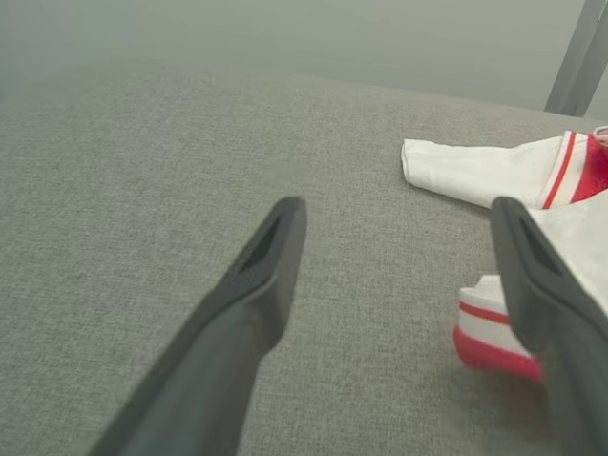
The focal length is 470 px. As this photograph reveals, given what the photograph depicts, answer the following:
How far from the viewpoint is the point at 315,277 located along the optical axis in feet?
0.81

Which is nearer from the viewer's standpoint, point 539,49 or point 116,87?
point 116,87

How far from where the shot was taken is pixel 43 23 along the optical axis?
77.2cm

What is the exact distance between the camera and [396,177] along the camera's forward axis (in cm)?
31.3

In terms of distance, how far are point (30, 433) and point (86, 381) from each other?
0.083 ft

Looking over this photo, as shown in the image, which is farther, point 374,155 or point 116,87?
point 116,87

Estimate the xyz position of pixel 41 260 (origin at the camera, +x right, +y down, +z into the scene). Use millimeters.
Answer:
(-131, 16, 258)

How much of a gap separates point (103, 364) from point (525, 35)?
2.292 feet

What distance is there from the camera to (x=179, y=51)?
76.1 cm

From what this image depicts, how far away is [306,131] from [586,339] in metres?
0.31

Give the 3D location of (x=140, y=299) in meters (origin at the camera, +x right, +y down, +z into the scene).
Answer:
(-0.077, 0.033, 0.240)

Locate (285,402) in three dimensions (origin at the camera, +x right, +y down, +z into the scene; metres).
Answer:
(-0.007, 0.072, 0.203)

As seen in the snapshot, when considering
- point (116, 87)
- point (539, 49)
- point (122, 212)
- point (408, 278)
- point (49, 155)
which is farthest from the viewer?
point (539, 49)

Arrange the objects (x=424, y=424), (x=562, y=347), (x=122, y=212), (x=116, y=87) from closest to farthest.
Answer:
(x=562, y=347) < (x=424, y=424) < (x=122, y=212) < (x=116, y=87)

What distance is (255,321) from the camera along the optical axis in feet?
0.26

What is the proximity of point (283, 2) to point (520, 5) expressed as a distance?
1.165ft

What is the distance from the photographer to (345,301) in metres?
0.24

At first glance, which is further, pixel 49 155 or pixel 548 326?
pixel 49 155

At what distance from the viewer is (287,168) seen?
31.8 centimetres

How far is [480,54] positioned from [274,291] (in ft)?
2.36

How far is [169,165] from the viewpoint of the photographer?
1.042 ft

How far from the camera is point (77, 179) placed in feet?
1.01

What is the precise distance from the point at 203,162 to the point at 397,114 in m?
0.17
